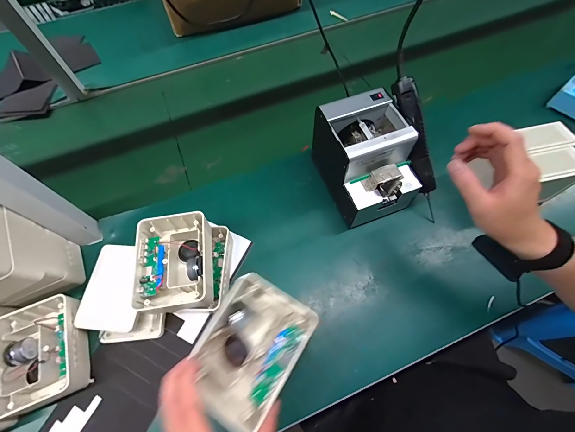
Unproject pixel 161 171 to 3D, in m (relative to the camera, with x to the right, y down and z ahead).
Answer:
(-0.281, -0.100, 0.611)

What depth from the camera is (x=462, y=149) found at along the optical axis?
13.13 inches

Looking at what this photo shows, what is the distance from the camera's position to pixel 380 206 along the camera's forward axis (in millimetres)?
468

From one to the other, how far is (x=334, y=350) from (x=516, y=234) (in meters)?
0.292

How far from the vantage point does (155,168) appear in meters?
0.616

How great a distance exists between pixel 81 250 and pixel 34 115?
441mm

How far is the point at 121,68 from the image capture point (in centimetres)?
77.5

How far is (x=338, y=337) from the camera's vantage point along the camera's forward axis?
17.34 inches

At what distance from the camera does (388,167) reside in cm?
45.6

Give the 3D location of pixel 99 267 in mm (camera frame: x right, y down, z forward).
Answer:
(-323, 88, 469)

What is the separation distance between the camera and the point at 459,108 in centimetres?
93.3

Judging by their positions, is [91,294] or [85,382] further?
[91,294]

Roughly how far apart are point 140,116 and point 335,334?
71.6 centimetres

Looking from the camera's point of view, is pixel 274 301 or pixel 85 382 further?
pixel 85 382

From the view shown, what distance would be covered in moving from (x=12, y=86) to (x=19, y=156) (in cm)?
23.1

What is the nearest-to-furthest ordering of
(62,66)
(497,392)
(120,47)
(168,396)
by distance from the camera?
(168,396) < (497,392) < (62,66) < (120,47)

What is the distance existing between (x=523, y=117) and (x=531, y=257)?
1.832 ft

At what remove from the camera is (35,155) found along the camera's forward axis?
0.654 m

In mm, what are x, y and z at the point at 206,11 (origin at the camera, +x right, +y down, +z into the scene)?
(-224, -563, 753)

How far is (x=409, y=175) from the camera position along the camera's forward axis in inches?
18.42

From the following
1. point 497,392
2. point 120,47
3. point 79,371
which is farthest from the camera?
point 120,47

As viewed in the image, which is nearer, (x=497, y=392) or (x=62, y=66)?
(x=497, y=392)

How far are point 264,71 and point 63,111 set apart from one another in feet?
1.739
